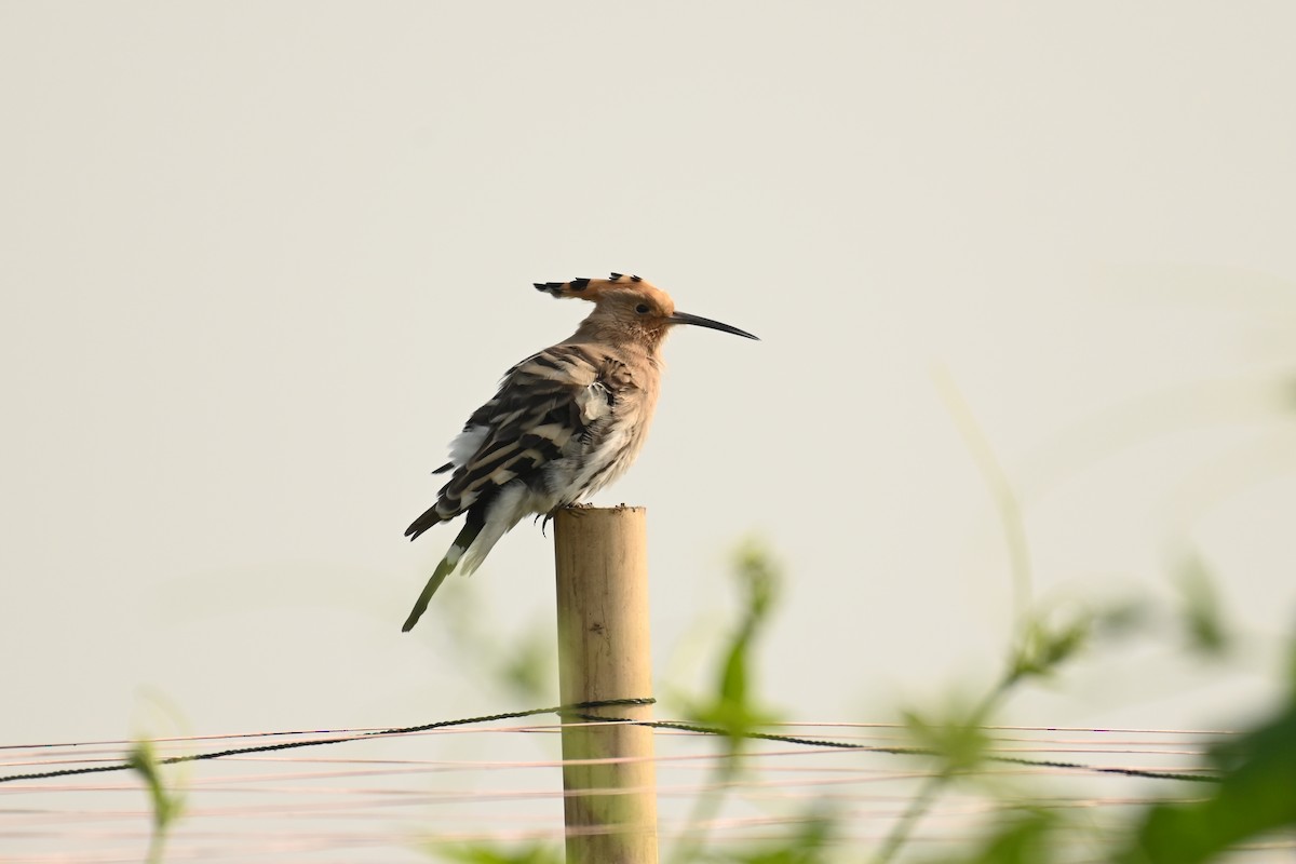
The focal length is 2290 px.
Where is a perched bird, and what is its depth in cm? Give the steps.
Position in the image: (556, 421)
Endpoints: (401, 629), (665, 292)
Size in pixels = √((665 − 401)² + (629 − 292)²) = 428 px
Real size ≈ 23.0 cm
Depth = focal length × real size ÷ size in pixels = 2290 × 23.0 ÷ 428 = 123.1 cm
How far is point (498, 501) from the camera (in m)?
1.200
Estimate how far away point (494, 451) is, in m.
1.202
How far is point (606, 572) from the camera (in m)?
0.924
